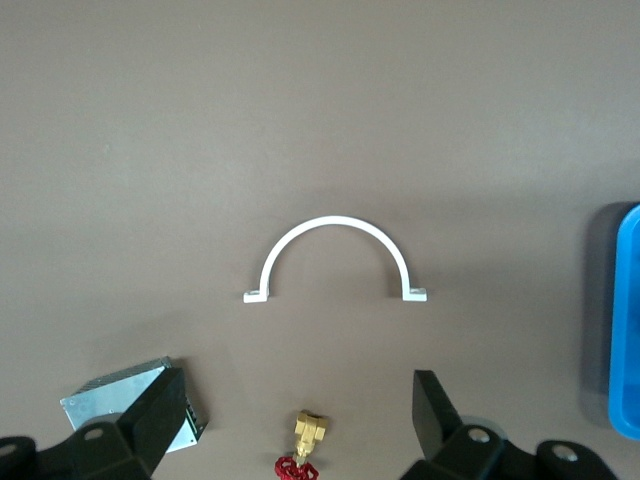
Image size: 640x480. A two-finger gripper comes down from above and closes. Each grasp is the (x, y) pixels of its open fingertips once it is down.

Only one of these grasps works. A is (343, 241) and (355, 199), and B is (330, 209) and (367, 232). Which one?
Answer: A

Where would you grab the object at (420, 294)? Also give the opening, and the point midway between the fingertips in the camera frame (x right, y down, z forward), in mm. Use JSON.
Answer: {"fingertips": [[334, 206], [335, 232]], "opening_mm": 28, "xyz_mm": [13, -27, 423]}

